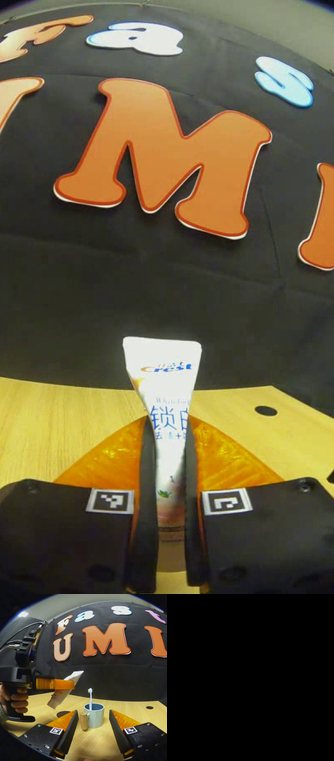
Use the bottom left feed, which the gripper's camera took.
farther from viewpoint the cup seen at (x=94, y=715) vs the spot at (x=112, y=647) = The spot at (x=112, y=647)
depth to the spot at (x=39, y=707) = 364 millimeters
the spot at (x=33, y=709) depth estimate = 320 millimeters
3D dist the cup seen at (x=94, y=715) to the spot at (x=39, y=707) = 355 millimeters
